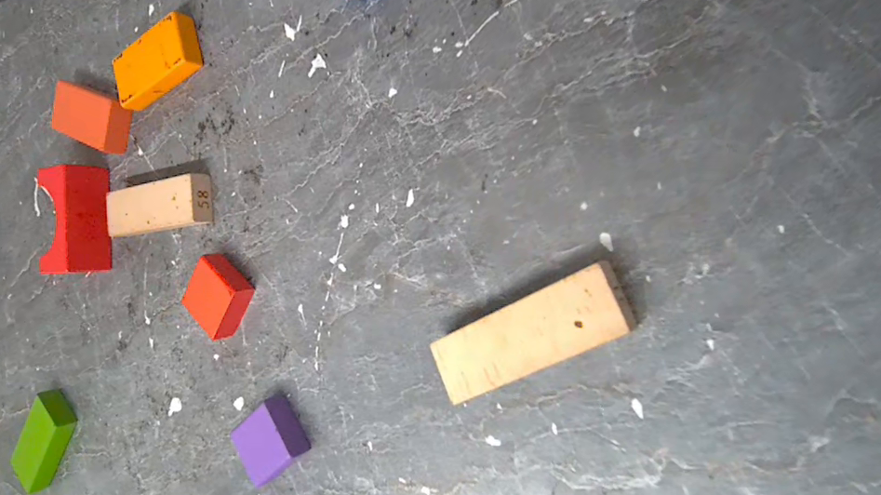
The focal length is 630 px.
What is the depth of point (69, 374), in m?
0.42
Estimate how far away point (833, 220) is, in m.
0.19
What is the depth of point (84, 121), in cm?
37.9
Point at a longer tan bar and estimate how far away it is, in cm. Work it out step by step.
Pixel: (531, 332)
Opposite edges: (442, 377), (622, 294)
Apparent size = √((622 - 442)² + (377 - 294)²) = 198 px
Real size ≈ 7.5 cm
Depth = focal length × real size / apparent size = 630 × 7.5 / 198 = 23.9 cm
